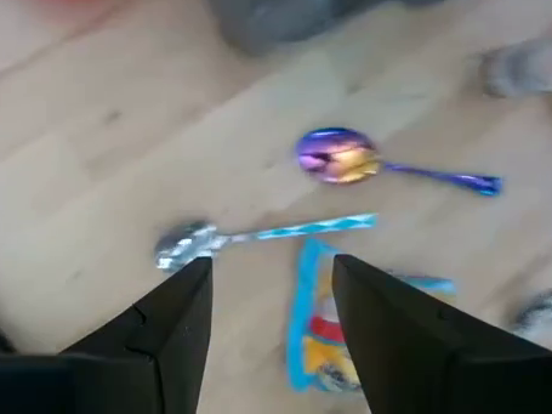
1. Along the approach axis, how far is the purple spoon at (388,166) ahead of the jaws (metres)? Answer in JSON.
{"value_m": 0.22}
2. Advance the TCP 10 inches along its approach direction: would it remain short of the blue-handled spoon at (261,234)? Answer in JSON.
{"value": false}
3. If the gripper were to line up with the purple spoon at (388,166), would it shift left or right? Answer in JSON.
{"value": "right"}
